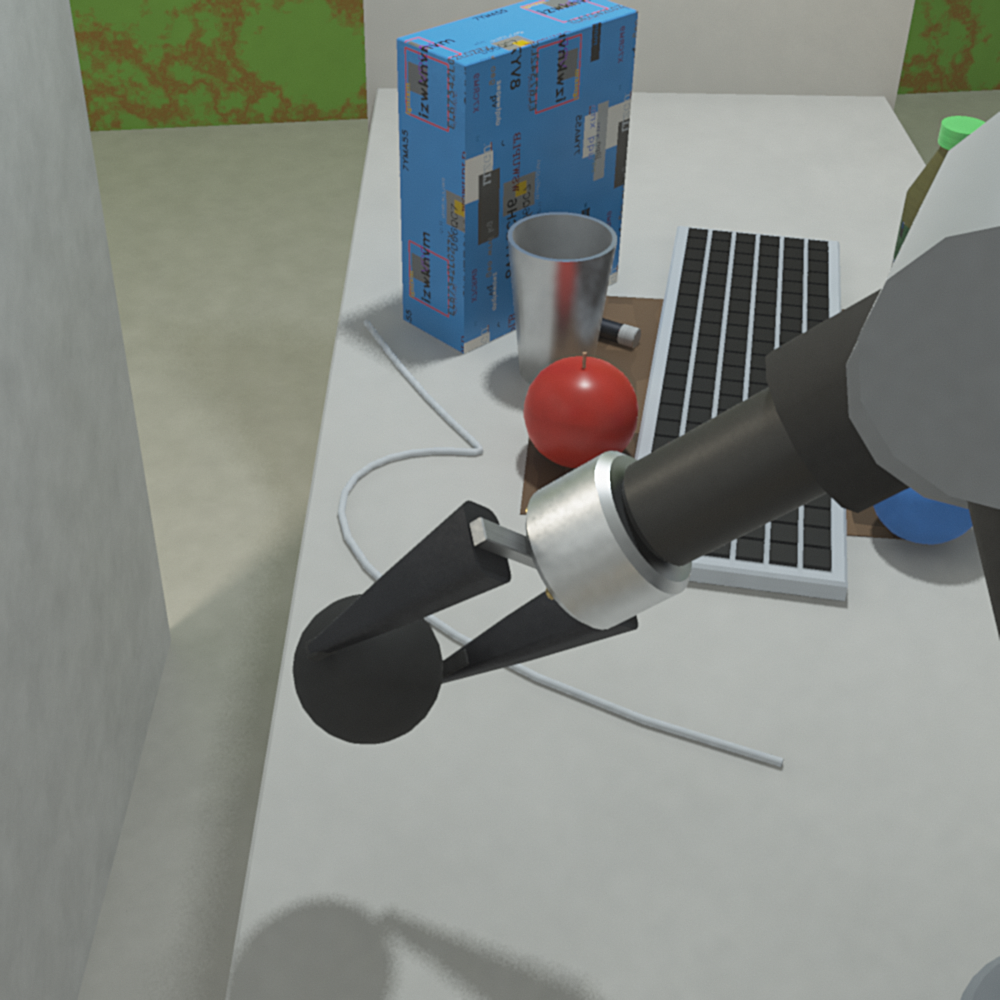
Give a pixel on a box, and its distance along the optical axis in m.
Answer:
(505, 149), 0.947 m

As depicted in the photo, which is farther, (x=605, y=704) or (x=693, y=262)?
(x=693, y=262)

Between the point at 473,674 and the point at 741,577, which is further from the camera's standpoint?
the point at 741,577

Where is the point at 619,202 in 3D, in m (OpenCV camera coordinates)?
(0.089, -0.222, 1.060)

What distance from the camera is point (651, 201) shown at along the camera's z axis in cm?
122.1

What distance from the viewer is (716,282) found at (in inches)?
42.14

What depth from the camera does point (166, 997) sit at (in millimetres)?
1458

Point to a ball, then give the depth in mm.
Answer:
(369,680), 562 mm

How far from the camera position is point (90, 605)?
1.487m

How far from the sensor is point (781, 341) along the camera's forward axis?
1.002 m

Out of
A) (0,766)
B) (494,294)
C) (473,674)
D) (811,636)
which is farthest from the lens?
(0,766)

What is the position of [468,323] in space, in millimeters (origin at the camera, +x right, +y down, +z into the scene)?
(-22, -124, 1000)

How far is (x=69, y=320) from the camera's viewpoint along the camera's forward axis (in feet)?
4.587

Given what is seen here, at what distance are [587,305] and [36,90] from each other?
640 millimetres

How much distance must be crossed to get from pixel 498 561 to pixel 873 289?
682 millimetres

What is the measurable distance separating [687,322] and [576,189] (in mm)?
124

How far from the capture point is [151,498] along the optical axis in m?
2.136

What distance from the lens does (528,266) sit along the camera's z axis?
0.916 meters

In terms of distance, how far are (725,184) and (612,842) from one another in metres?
0.748
